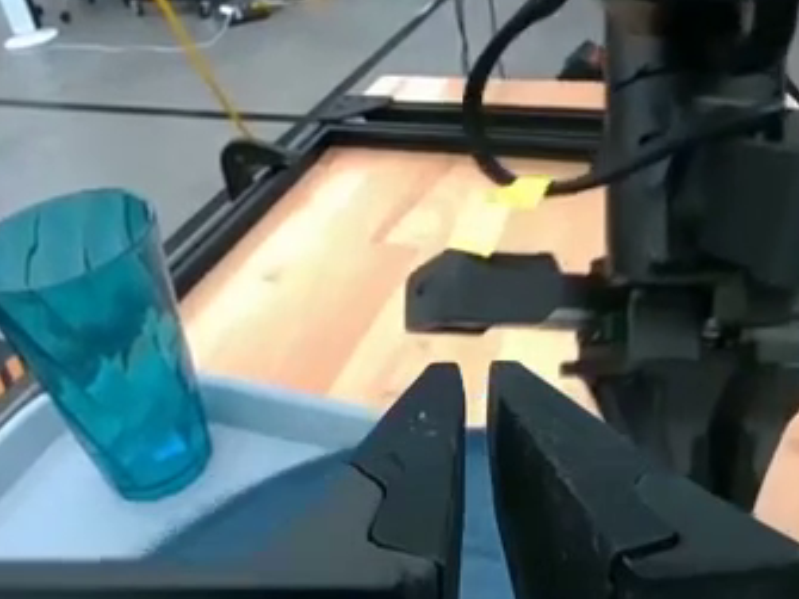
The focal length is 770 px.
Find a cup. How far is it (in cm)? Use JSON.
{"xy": [115, 349], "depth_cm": 37.5}
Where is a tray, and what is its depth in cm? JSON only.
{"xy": [27, 504], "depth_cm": 44.6}
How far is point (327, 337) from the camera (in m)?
0.543
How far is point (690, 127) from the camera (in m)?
0.230
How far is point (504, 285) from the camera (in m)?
0.214
